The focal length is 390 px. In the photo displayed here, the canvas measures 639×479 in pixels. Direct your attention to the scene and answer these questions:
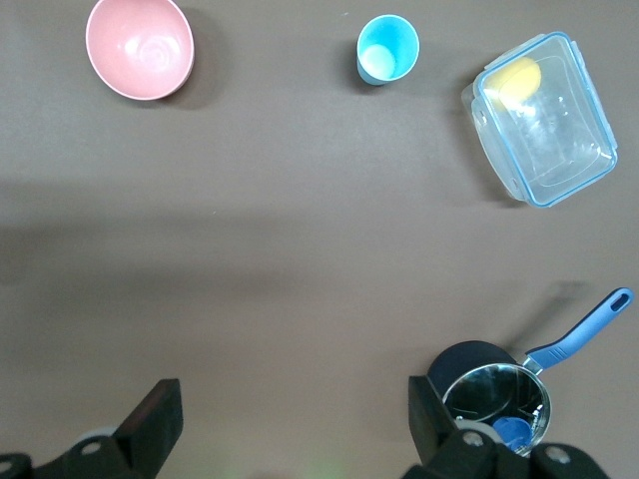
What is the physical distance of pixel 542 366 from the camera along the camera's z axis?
56.5cm

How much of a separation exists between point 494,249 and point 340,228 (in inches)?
9.65

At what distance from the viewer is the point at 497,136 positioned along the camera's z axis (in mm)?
497

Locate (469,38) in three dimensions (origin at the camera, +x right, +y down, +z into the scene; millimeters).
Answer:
(210, -288, 544)

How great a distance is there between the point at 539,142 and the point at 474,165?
0.297ft

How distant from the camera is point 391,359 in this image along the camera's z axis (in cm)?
63.8

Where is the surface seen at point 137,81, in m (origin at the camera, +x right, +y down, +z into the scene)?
(-0.253, -0.219, 0.525)

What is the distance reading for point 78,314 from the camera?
2.002ft

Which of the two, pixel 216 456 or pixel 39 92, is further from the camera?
pixel 216 456

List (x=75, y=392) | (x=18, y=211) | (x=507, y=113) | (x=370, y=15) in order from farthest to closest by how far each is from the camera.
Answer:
1. (x=75, y=392)
2. (x=18, y=211)
3. (x=370, y=15)
4. (x=507, y=113)

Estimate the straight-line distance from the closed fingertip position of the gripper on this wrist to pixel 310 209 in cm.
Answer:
43.6

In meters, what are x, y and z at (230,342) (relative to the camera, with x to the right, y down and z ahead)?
(-0.149, 0.165, 0.625)

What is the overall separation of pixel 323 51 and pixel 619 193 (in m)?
0.498

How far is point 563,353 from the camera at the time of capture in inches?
21.48

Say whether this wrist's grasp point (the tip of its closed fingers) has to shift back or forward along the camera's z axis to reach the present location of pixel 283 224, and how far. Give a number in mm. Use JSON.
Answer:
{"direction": "forward", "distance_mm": 426}

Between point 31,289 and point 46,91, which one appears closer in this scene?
point 46,91

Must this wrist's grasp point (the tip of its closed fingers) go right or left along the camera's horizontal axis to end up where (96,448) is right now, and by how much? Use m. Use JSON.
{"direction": "left", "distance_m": 0.050}

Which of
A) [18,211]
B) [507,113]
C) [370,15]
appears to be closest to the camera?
[507,113]

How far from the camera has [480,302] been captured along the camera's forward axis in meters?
0.622

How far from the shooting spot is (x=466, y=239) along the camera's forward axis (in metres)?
0.601

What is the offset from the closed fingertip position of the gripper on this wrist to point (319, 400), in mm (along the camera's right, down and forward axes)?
(6, 210, 487)

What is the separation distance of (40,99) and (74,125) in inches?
2.20

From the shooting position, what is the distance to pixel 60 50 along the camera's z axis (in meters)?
0.534

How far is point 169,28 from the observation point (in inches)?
20.15

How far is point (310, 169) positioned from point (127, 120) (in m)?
0.273

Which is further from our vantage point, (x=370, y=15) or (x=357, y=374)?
(x=357, y=374)

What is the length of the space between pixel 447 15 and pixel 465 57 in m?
0.062
